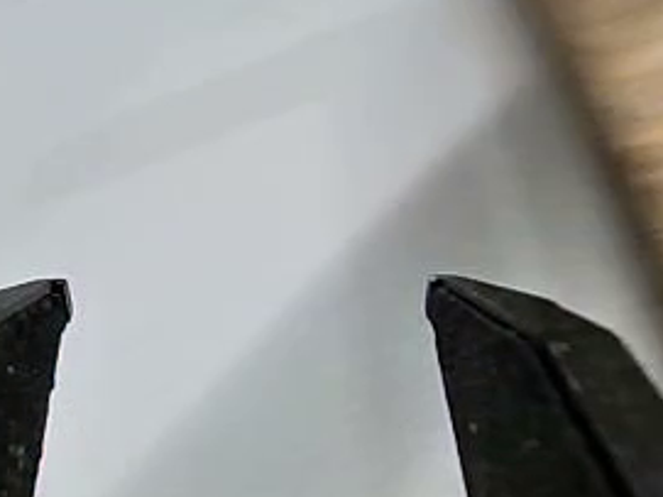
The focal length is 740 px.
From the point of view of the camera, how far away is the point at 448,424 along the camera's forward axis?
117 millimetres

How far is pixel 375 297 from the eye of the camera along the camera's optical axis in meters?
0.14

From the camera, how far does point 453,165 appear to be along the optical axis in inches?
5.86

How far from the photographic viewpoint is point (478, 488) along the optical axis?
88 millimetres

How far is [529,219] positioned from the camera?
0.440 ft

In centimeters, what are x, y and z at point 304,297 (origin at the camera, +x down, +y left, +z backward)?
(0.9, 0.5, -14.2)

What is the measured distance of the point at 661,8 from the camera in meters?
0.14

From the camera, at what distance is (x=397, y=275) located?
138mm

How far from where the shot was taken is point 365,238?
14.6 centimetres

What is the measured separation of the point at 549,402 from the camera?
69mm
